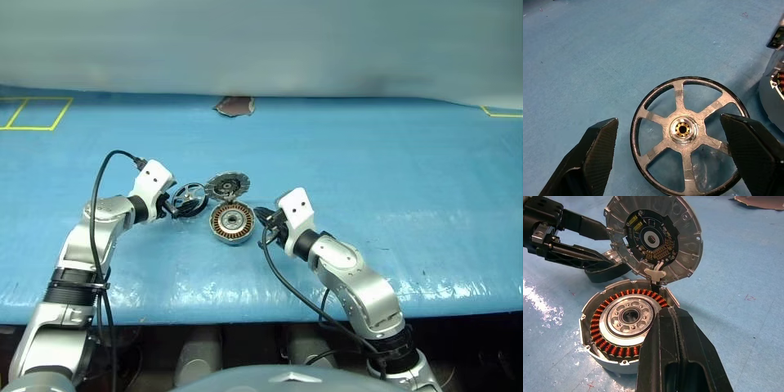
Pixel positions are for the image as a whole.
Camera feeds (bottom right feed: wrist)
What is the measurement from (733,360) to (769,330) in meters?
0.05

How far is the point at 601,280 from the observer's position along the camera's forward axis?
0.22 meters

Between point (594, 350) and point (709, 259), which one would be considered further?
point (709, 259)

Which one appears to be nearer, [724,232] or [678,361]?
[678,361]

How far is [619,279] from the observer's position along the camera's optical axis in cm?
25.2

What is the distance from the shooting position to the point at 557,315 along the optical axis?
0.686ft

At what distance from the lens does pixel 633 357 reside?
132mm

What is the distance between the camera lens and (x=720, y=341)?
0.16 meters

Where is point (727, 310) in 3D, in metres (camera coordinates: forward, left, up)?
(0.188, -0.088, -0.019)

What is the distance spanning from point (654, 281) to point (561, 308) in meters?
0.14

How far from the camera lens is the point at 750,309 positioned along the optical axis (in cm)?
18.5

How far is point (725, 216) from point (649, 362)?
388 mm

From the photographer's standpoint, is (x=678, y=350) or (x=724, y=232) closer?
(x=678, y=350)

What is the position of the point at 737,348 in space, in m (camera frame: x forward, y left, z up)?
(0.156, -0.083, -0.053)

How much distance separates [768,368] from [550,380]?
20.2 cm

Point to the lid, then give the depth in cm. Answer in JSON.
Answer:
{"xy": [653, 238], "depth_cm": 14.6}

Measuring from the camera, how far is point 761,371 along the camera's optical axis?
141mm

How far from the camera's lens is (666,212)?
0.12 m
